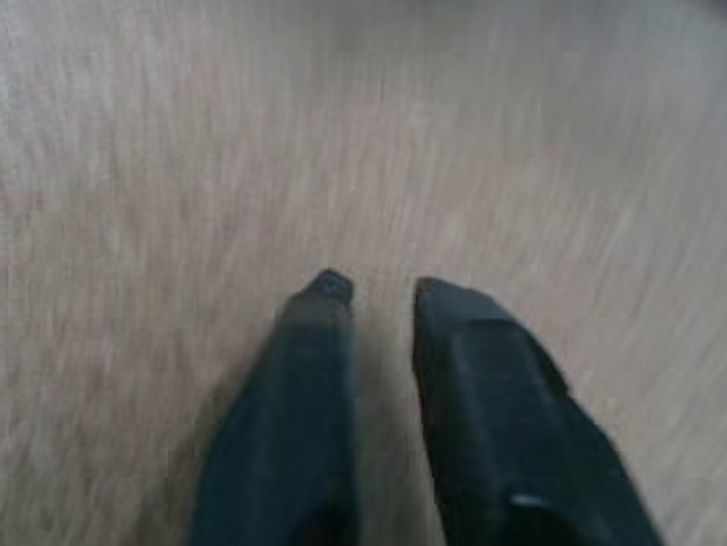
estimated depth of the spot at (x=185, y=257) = 13 centimetres
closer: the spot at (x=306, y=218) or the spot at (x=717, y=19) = The spot at (x=306, y=218)
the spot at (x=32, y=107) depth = 14 centimetres
